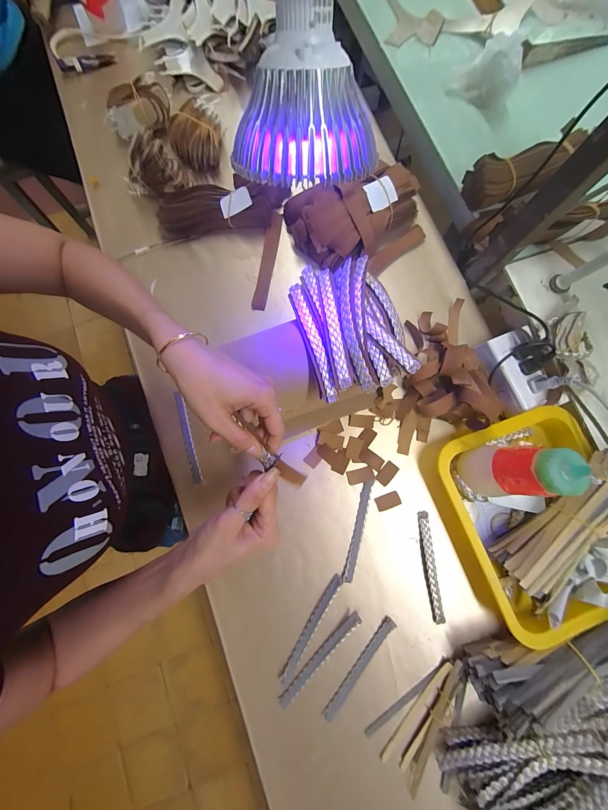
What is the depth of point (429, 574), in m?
0.362
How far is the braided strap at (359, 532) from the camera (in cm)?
37.2
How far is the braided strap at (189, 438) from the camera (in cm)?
39.3
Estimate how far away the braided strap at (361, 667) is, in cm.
34.7
